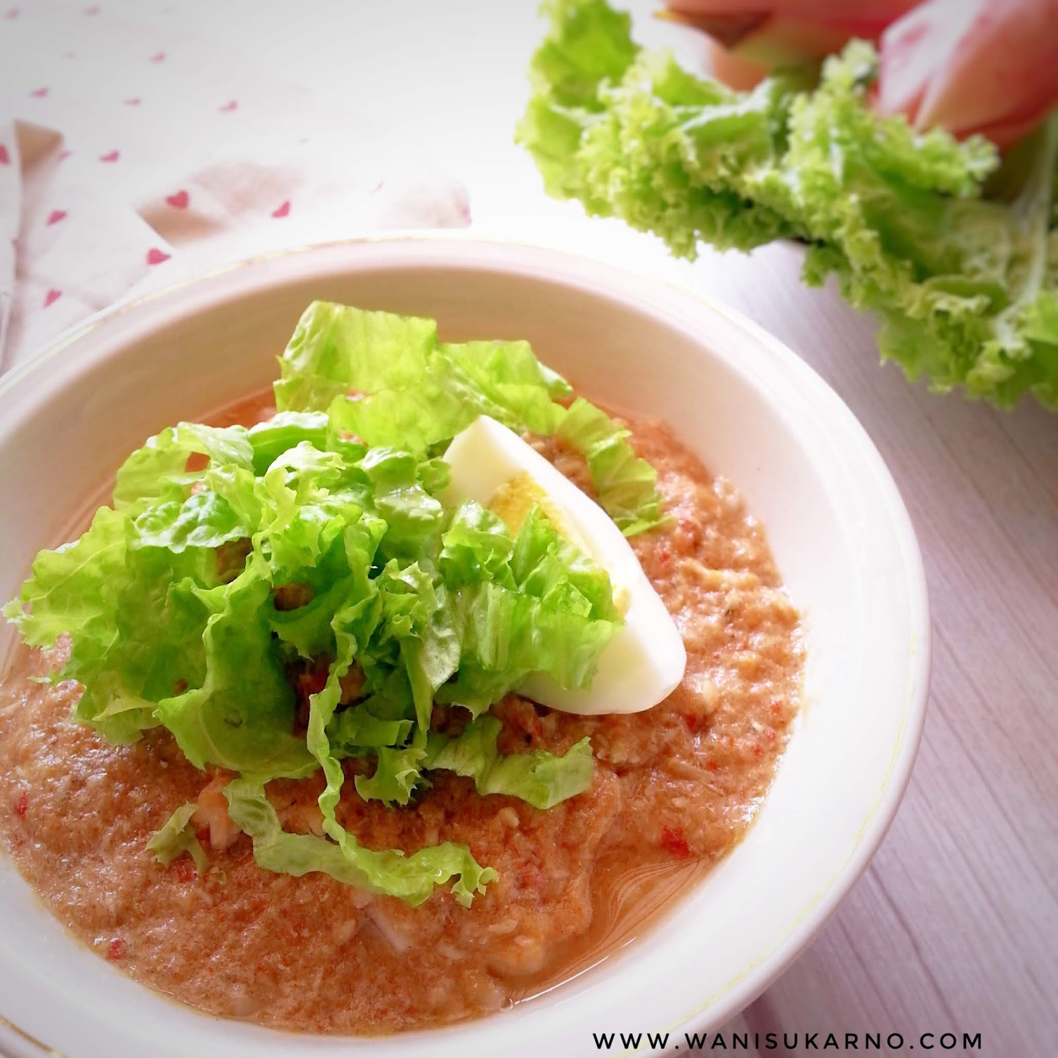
Query: depth of the yellow egg yolk
[A] 14.0 cm [B] 4.2 cm [C] 25.6 cm [D] 7.7 cm
Result: C
Query: How far does the camera sit from the boiled egg wedge?
[A] 6.2 cm [B] 52.1 cm [C] 12.6 cm [D] 25.6 cm
Result: D
Query: I need to know: is point 619,863 over 40 cm from the camera?
[A] Yes [B] No
Result: B
Query: Find the depth of point 334,485.
[A] 36.9 cm [B] 15.8 cm [C] 24.1 cm
Result: C
Query: What is the distance between the camera and point 779,455?
[A] 26.5 cm [B] 41.7 cm
Result: A
Query: Give me the range from the camera to point 797,426.
[A] 12.5 cm [B] 26.0 cm
Result: B
